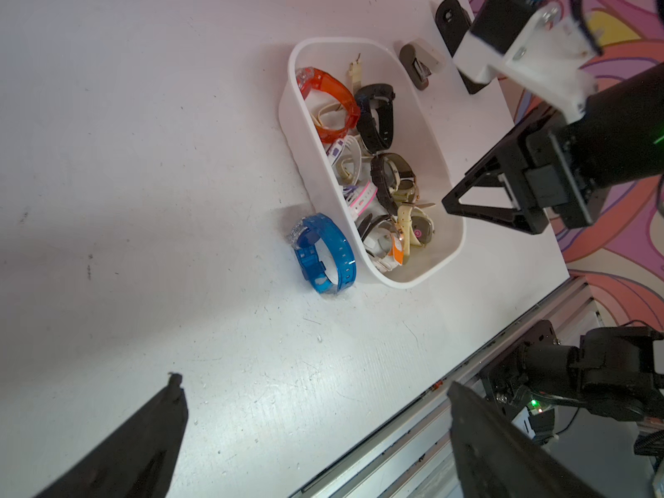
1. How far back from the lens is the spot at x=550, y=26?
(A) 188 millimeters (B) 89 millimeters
A
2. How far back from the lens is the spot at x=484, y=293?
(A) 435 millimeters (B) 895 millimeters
A
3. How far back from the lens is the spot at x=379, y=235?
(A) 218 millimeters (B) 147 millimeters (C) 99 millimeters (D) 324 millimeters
D
